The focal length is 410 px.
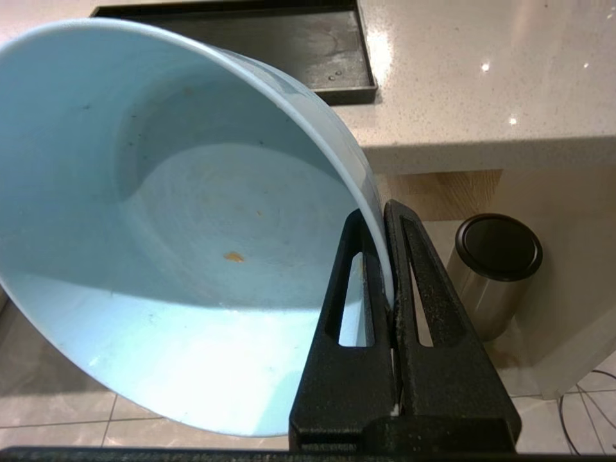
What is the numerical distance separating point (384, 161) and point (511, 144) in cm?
12.5

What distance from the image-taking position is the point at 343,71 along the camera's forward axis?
46.7 centimetres

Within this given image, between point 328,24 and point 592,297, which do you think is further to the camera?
point 592,297

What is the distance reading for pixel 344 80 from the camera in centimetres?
45.6

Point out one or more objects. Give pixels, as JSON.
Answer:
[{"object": "dish", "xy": [160, 225]}]

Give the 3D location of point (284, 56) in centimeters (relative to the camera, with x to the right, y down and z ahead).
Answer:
(-2.7, -20.7, 49.5)

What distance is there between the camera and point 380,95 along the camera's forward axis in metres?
0.438

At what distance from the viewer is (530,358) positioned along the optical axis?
1.052 meters

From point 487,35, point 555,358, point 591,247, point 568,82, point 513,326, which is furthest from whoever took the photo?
point 513,326

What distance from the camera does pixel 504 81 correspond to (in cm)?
44.3

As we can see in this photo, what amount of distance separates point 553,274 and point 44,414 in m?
1.308

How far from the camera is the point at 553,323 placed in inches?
36.61

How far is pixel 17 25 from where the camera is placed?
591 millimetres

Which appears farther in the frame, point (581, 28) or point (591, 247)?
point (591, 247)

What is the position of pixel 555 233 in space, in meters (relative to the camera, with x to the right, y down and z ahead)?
(0.575, 0.007, 0.903)

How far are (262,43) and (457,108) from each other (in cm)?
25.8

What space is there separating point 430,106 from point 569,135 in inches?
5.48

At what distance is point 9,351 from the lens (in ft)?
4.026
